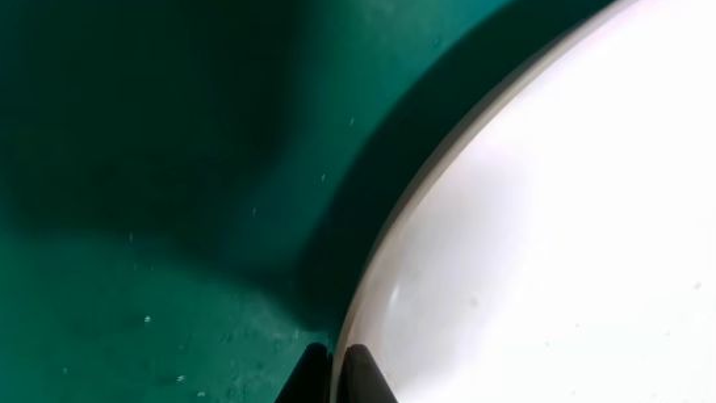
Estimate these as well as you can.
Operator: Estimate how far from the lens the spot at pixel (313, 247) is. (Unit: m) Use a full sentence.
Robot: The spot at pixel (313, 247) appears at a camera distance of 0.092m.
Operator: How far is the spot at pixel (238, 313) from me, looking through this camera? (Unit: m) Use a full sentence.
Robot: The spot at pixel (238, 313) sits 0.098m from the camera.
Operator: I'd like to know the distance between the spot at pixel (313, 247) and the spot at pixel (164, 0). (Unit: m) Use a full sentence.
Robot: distance from the spot at pixel (313, 247) to the spot at pixel (164, 0) is roughly 0.054m
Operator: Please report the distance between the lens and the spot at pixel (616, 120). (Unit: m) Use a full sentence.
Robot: The spot at pixel (616, 120) appears at a camera distance of 0.094m.
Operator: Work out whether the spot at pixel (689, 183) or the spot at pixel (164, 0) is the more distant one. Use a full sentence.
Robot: As for the spot at pixel (689, 183) and the spot at pixel (164, 0), the farther away is the spot at pixel (689, 183).
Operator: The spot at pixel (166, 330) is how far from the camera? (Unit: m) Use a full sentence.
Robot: Seen from the camera, the spot at pixel (166, 330) lies at a depth of 0.096m.
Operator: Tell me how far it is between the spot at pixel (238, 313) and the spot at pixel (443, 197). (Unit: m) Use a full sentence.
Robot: Taking depth into account, the spot at pixel (238, 313) and the spot at pixel (443, 197) are 0.054m apart.
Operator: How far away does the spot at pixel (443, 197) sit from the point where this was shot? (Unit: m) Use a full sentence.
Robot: The spot at pixel (443, 197) is at a depth of 0.093m.
